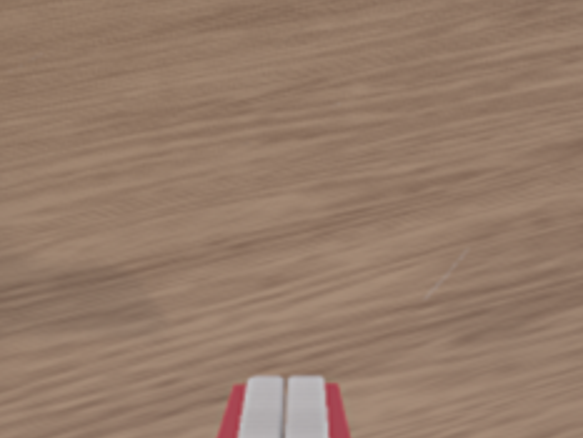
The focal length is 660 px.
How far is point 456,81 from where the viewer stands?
0.832 feet

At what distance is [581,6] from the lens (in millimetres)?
282

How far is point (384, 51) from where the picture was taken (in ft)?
0.89

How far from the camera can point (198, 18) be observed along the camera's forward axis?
29.7 cm

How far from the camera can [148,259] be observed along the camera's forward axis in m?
0.21

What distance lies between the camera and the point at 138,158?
0.24 m
